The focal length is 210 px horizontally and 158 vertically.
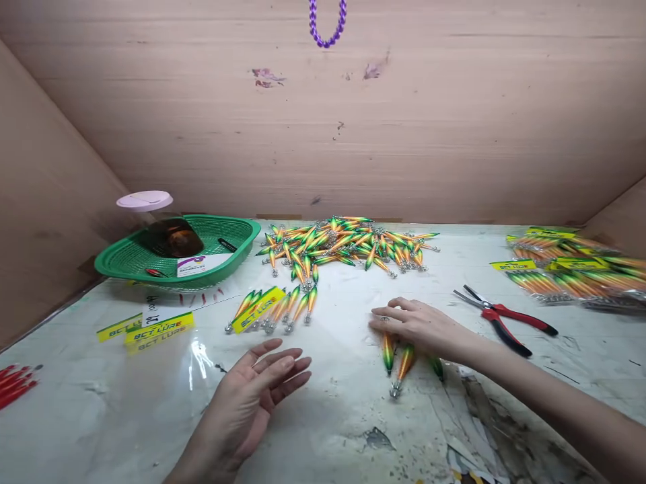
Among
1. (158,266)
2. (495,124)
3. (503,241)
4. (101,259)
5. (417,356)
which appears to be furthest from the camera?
(503,241)

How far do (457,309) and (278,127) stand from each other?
567mm

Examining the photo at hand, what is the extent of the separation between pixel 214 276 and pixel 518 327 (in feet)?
1.88

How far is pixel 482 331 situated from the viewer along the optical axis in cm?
35.3

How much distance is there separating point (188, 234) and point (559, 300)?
0.82 metres

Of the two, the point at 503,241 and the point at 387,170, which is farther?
the point at 503,241

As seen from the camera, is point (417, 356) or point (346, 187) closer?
point (417, 356)

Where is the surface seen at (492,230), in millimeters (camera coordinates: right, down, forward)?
(492, -43, 596)

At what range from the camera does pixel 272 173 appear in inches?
18.76

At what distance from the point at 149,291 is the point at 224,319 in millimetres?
205

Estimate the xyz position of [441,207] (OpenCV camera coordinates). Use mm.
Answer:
(305, -116, 531)

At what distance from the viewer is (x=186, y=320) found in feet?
1.26

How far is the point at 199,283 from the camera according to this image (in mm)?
409

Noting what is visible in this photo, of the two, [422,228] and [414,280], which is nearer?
[414,280]

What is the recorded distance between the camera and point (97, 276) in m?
0.48

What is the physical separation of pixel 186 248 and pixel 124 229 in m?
0.16

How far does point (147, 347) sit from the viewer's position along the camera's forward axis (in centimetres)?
34.4

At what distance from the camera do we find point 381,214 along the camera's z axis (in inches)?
21.93

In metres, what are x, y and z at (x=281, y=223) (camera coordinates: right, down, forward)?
(-0.115, -0.067, 0.594)

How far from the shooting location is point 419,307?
1.036ft

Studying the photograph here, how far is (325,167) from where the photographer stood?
18.03 inches

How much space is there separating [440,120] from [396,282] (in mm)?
417

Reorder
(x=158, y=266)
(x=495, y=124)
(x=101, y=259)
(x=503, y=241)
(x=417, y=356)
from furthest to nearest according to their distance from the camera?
(x=503, y=241) → (x=158, y=266) → (x=101, y=259) → (x=495, y=124) → (x=417, y=356)
